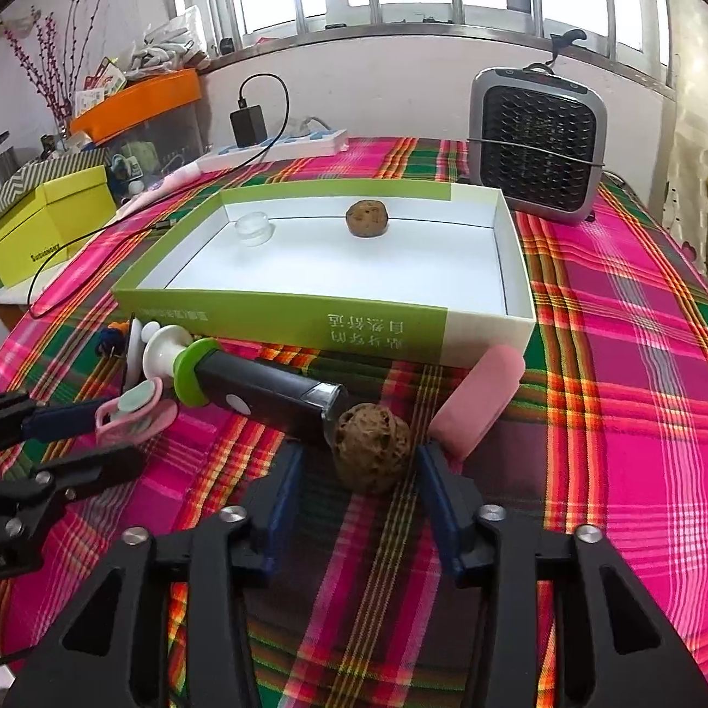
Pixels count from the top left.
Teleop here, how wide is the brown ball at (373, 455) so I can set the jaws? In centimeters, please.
2.7 centimeters

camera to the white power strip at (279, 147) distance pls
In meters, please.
0.402 meters

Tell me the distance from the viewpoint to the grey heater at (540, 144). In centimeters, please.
19.1 centimeters

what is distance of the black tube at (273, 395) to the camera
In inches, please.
4.9 inches

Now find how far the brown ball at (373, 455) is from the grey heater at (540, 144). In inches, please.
10.2 inches

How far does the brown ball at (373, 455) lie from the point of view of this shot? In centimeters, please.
10.7 centimeters

